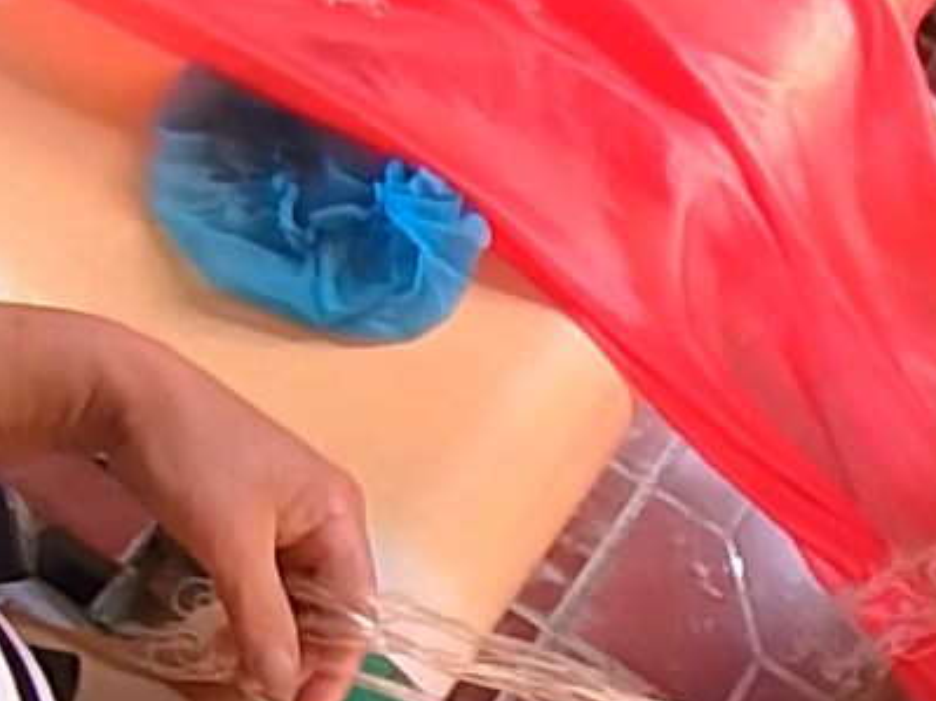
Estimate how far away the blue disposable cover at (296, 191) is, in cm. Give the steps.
Edges: (149, 148), (465, 290)
Actual size ≈ 19.1 cm
Apparent size = sqrt((465 - 149)^2 + (290 - 148)^2) = 346 px
Focal length ≈ 1330 px
Distance from the camera = focal length * actual size / apparent size = 1330 * 19.1 / 346 = 73.4 cm
